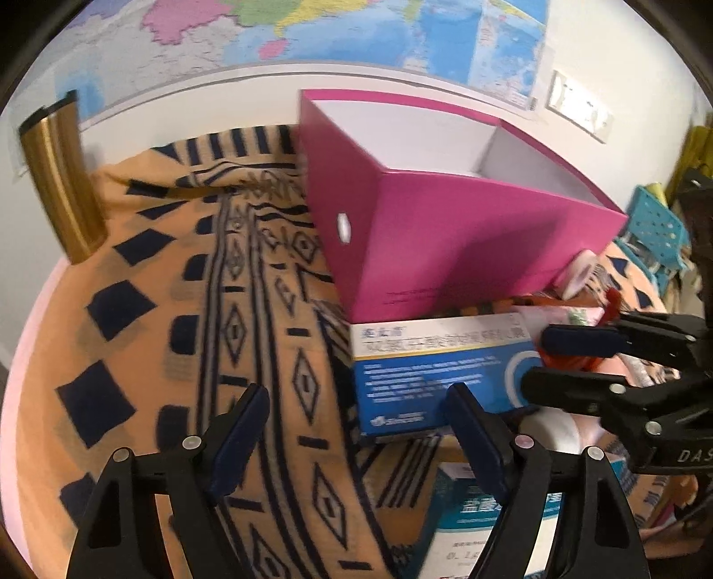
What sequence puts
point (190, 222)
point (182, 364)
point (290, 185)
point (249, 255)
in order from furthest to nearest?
point (290, 185) → point (190, 222) → point (249, 255) → point (182, 364)

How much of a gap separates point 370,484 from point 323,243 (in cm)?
16.7

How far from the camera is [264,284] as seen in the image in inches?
7.38

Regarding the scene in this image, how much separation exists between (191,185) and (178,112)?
4.81 inches

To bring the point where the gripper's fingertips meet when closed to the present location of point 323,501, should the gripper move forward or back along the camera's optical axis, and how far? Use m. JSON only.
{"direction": "back", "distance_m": 0.023}

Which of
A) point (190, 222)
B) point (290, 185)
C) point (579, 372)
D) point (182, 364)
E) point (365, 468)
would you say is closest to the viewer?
point (579, 372)

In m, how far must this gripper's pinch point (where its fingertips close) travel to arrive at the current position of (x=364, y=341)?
0.023

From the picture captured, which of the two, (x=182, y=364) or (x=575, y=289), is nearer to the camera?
(x=182, y=364)

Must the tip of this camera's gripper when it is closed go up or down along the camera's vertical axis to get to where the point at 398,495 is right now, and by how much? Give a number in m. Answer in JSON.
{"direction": "down", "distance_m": 0.056}

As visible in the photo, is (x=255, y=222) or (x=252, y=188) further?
(x=252, y=188)

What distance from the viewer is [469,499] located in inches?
3.18

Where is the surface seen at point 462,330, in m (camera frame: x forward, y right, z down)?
(0.144, 0.058, 0.009)

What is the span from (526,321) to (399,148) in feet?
0.906

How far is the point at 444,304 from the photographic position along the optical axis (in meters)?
0.182

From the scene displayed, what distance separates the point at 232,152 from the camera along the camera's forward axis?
0.268m

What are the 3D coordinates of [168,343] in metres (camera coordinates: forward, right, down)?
(0.149, -0.124, 0.019)

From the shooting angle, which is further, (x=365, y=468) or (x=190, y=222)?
(x=190, y=222)

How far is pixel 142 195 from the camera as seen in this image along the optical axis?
0.252 meters

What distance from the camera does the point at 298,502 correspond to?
10.5 centimetres

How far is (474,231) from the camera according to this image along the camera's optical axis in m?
0.129

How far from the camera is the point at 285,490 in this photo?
0.109 m

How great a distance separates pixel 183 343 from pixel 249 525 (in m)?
0.116

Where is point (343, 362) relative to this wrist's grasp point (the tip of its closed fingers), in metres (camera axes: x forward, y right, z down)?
(0.027, -0.008, -0.006)

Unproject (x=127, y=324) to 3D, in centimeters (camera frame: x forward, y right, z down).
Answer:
(15.0, -17.1, 0.8)

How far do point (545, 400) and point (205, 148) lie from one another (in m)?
0.398

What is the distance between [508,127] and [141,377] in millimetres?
492

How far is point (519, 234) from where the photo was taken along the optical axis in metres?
0.140
